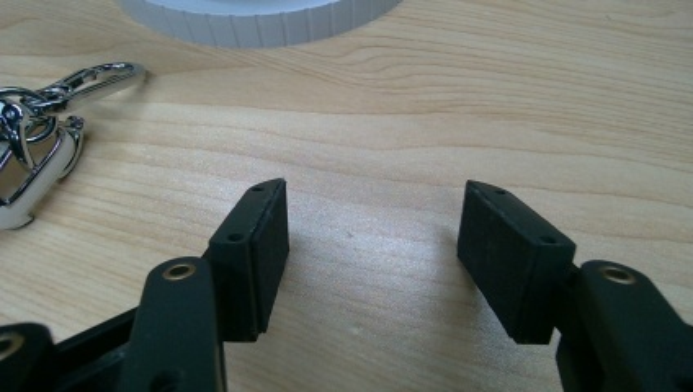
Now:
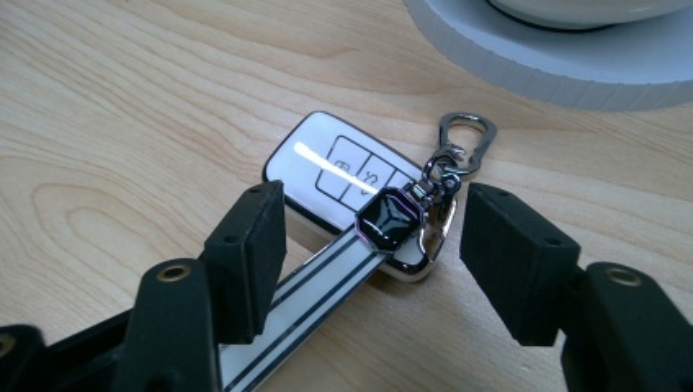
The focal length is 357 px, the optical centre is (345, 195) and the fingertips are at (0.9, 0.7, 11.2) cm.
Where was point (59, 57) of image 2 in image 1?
out of view
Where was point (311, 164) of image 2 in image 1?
out of view
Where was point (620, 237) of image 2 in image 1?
[248, 154]
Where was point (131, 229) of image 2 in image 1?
out of view
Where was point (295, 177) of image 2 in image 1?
out of view
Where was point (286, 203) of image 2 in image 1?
out of view
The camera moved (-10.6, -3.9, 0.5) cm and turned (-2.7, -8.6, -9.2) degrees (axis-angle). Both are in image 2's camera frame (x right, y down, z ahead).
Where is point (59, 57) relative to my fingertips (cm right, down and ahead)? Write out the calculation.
In image 1: out of view, so can't triangulate
Estimated depth ~ 18.1 cm
Right of the camera ~ -14.7 cm
Down from the camera ~ -7.1 cm
Offset = (right, down, depth) - fingertips = (-14.7, -7.1, 18.1) - (0.9, 0.7, 11.2) = (-15.6, -7.8, 6.9) cm
Would closing now pinch that exact spot? no
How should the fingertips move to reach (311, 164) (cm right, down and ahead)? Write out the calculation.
In image 1: out of view, so can't triangulate
Estimated depth ~ 12.2 cm
Right of the camera = (x - centre x) * depth / focal length = (311 - 345) * 12.2 / 357 = -1.2 cm
Down from the camera = (y - centre y) * depth / focal length = (164 - 195) * 12.2 / 357 = -1.1 cm
Offset = (right, down, depth) - fingertips = (-1.2, -1.1, 12.2) - (0.9, 0.7, 11.2) = (-2.1, -1.8, 1.0) cm
Would closing now pinch that exact spot? maybe
